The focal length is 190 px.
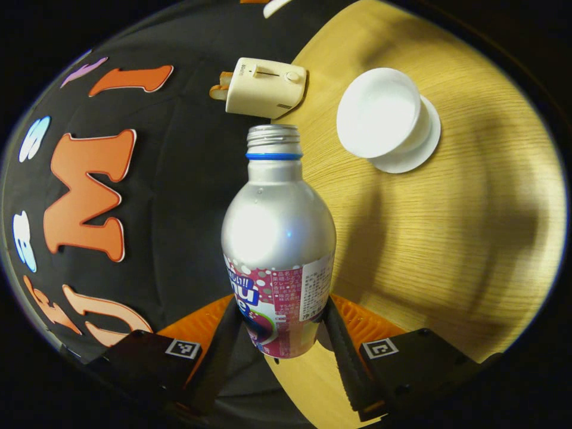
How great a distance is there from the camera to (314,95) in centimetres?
38.8

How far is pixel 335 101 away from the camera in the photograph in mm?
317

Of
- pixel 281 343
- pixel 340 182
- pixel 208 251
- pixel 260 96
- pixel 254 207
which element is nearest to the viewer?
pixel 254 207

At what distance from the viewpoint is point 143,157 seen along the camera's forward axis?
0.43 meters

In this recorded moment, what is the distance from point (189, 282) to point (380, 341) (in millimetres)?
556

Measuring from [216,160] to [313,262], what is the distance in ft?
1.81

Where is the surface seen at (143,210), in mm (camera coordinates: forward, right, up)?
(424, -397, 15)

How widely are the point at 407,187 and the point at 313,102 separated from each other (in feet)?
1.18

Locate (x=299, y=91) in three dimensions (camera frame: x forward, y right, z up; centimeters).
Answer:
(41.0, 3.8, 37.3)

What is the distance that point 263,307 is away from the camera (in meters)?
0.10

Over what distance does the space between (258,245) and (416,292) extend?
0.617 ft

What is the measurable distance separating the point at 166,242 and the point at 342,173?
482mm

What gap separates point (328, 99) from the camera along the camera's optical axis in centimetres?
33.8

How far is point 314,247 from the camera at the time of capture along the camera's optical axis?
3.55 inches

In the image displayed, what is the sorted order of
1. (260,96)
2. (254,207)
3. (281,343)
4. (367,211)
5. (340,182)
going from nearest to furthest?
(254,207) → (281,343) → (367,211) → (340,182) → (260,96)

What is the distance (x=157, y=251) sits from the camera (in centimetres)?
44.2

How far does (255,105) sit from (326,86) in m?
0.22

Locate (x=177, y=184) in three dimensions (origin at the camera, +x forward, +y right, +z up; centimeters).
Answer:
(48.0, -31.0, 10.0)

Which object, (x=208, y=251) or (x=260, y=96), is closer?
(x=260, y=96)

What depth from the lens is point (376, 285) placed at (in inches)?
8.30

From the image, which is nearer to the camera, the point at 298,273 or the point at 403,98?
the point at 298,273

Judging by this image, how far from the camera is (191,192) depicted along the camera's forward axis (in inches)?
19.68
